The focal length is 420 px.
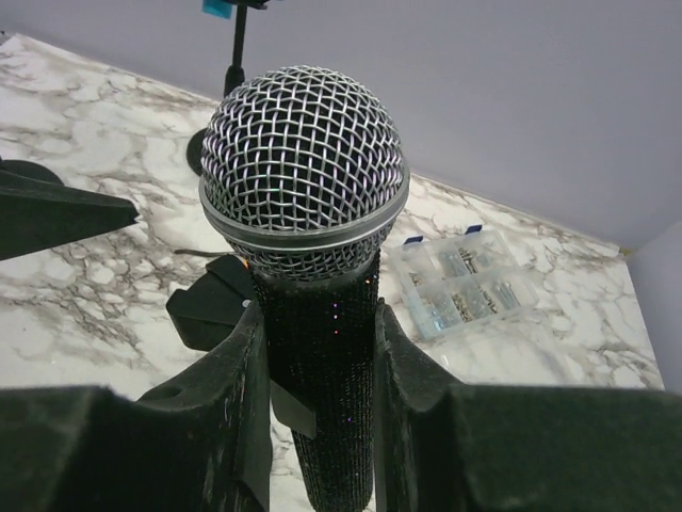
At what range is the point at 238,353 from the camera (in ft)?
0.320

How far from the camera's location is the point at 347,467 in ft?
0.567

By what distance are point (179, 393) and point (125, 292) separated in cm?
44.8

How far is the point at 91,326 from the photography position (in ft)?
1.433

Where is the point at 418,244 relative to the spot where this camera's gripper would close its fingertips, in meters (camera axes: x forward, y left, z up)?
(0.453, -0.113, 0.039)

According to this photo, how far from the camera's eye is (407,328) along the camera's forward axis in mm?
558

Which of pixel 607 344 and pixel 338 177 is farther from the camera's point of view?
pixel 607 344

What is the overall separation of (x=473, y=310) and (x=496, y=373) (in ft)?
0.290

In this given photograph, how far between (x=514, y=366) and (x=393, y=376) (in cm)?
55.7

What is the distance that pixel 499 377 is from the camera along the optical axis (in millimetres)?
561

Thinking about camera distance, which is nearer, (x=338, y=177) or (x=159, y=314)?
(x=338, y=177)

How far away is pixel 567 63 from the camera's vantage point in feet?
1.835

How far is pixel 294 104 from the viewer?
8.9 centimetres

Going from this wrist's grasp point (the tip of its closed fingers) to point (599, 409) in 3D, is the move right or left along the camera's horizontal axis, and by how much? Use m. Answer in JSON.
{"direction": "right", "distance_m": 0.026}

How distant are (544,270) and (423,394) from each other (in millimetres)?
711

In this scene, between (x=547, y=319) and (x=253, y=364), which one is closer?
(x=253, y=364)

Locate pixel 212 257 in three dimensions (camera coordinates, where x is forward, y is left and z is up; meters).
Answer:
(0.524, 0.164, 0.001)

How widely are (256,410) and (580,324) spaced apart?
27.22 inches

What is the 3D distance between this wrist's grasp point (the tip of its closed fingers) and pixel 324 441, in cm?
4.8

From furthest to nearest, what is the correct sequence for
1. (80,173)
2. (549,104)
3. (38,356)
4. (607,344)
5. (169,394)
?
(607,344)
(549,104)
(80,173)
(38,356)
(169,394)

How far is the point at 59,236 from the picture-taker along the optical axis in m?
0.161

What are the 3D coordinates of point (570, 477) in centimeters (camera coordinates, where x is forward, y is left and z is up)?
(3.0, -1.6, -1.6)

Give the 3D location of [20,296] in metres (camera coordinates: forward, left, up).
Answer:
(0.431, 0.337, -0.039)

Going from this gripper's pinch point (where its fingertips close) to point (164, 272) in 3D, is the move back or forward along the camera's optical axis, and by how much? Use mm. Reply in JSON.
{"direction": "forward", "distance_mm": 345}

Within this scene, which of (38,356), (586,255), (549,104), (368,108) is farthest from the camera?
(586,255)

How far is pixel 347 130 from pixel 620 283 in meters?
0.833

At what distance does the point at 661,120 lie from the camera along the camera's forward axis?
60.2cm
